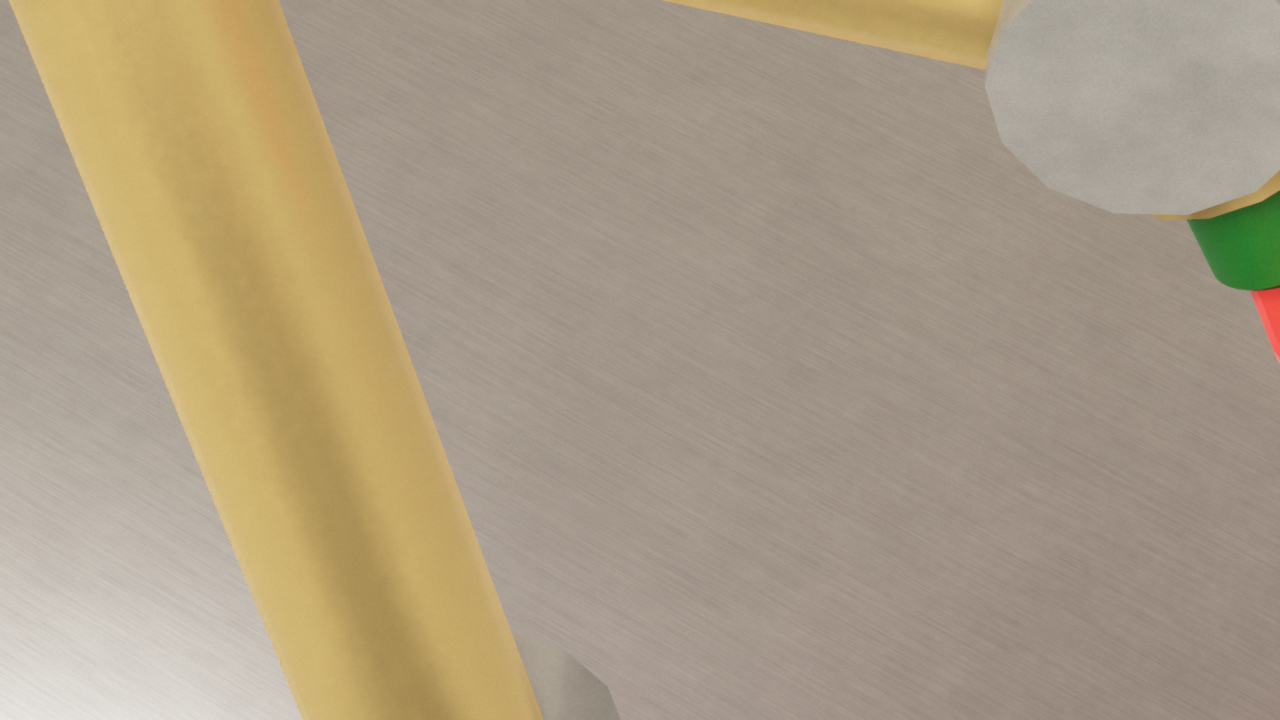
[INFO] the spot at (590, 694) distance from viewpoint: 2.11 m
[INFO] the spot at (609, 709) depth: 2.12 m
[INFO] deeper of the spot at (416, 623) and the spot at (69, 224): The spot at (69, 224)
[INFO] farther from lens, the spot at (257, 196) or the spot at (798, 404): The spot at (798, 404)
